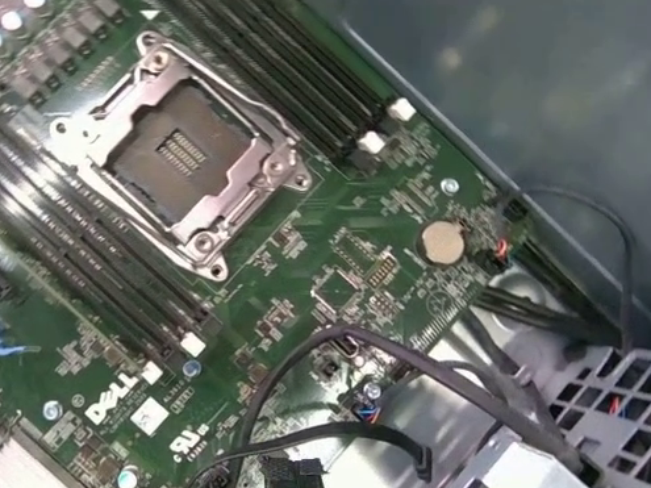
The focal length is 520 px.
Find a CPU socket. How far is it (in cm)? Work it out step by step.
Pixel: (182, 153)
Opposite edges: (116, 87), (253, 214)
Size in pixels = sqrt((253 - 116)**2 + (214 - 87)**2) = 187 px
Actual size ~ 8.3 cm
Distance from the camera = focal length * actual size / size in pixels = 520 * 8.3 / 187 = 23.1 cm
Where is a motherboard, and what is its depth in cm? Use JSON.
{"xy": [132, 176], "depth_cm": 22.8}
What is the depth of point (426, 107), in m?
0.236
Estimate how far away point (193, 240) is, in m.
0.225
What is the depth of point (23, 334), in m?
0.225
